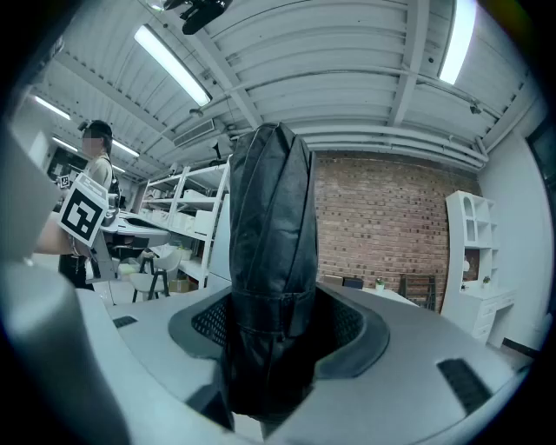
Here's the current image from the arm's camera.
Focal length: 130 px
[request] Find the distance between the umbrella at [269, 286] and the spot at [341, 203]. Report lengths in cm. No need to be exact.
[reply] ~163 cm
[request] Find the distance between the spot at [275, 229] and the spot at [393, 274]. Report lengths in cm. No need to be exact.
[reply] ~174 cm
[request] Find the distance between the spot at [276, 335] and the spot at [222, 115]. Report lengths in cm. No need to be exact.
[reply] ~251 cm
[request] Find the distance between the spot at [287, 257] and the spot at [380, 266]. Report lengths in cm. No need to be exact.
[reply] ~166 cm
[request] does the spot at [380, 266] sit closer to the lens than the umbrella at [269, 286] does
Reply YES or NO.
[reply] NO
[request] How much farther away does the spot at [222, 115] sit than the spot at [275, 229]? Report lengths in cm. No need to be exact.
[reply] ~158 cm
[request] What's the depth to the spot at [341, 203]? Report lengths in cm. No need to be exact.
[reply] ~149 cm
